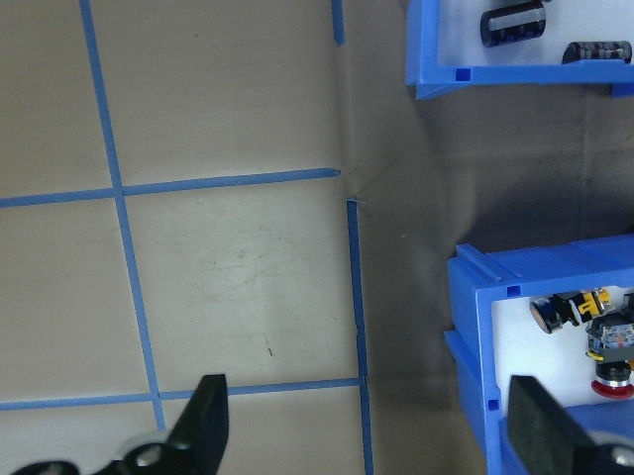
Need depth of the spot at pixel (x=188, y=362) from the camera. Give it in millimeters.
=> The distance between the camera and the spot at pixel (x=188, y=362) comes out to 517 mm.
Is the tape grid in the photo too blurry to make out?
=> No, the tape lines are clear enough to see easily.
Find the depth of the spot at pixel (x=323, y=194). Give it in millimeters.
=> Relative to the camera, the spot at pixel (x=323, y=194) sits at a depth of 473 mm.
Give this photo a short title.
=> Taped grid beside parts bins
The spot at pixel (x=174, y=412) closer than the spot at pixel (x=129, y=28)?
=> No
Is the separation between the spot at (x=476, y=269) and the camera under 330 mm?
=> No
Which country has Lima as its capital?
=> Lima is the capital of Peru.
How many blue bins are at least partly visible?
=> Two blue bins are partly visible.
